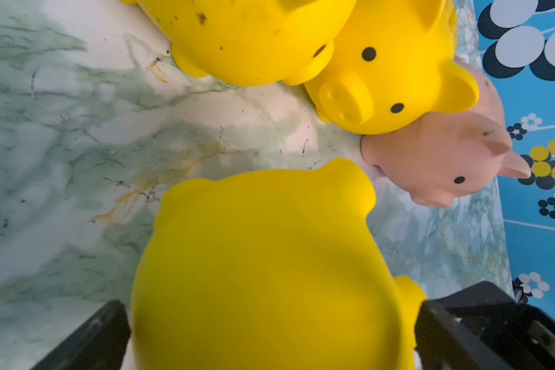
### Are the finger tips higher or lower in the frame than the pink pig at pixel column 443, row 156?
lower

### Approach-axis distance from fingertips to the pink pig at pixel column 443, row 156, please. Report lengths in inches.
5.3 in

